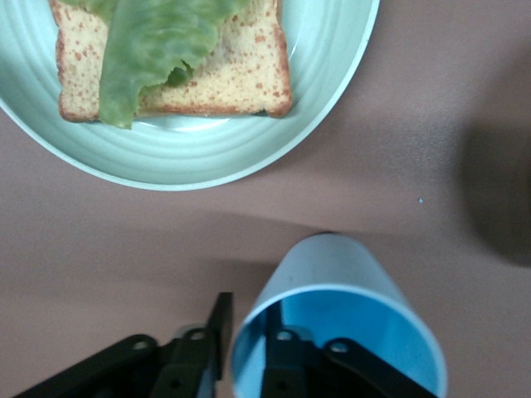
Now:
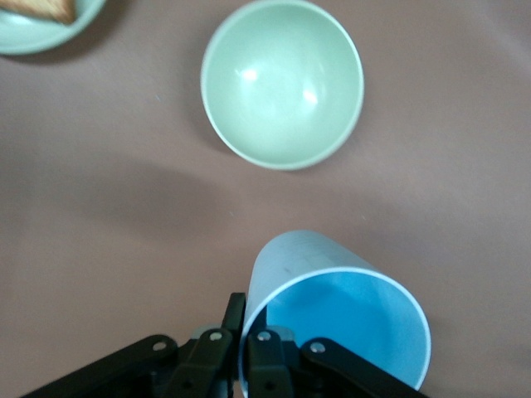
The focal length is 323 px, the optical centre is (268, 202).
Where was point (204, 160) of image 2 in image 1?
[496, 283]
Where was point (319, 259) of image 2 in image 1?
moved
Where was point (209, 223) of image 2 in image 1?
[502, 373]
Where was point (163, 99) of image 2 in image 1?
[429, 200]
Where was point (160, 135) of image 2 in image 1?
[424, 256]
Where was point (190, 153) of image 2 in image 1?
[472, 276]
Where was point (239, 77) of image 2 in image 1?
out of view
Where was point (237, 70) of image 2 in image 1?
out of view
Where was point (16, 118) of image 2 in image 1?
[206, 266]
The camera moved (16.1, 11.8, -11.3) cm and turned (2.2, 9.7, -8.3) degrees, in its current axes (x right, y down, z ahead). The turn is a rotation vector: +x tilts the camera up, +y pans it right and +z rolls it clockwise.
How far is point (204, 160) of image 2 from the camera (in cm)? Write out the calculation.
In image 1: (496, 283)
Lens distortion: small
With the camera's turn undone = (496, 283) rotated by (-2.2, -9.7, 8.3) degrees = (411, 314)
Parallax in x = 411 − 204 = 207 px
Pixels from centre = 411 − 268 = 143 px
Depth = (focal length × move right − pixels from centre × move ahead) / parallax = (323 × 16.1 − 143 × (-11.3)) / 207 = (5200.3 − (-1615.9)) / 207 = 6816.2 / 207 = 32.9 cm
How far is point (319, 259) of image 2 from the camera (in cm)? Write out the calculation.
In image 1: it moved, so can't triangulate
Estimated depth ≈ 13.7 cm
